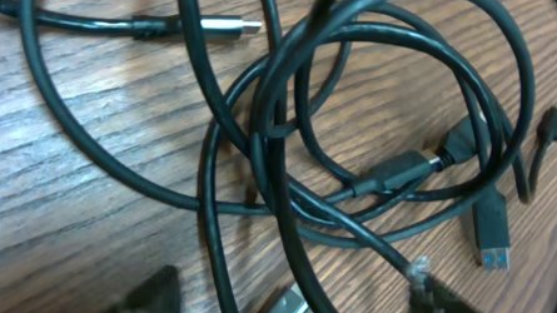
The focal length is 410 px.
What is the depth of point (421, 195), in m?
0.177
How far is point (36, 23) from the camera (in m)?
0.118
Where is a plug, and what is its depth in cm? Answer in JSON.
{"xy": [485, 222], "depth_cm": 18.3}
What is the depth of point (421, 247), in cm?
17.9
